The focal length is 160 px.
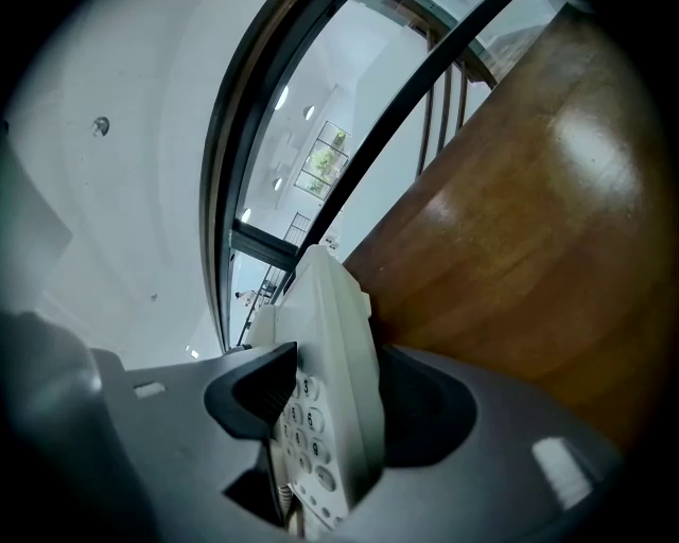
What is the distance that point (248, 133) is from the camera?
22.1 centimetres

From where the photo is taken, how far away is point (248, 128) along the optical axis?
214 mm

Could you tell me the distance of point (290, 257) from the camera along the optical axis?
1.372 ft

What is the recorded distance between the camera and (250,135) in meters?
0.228
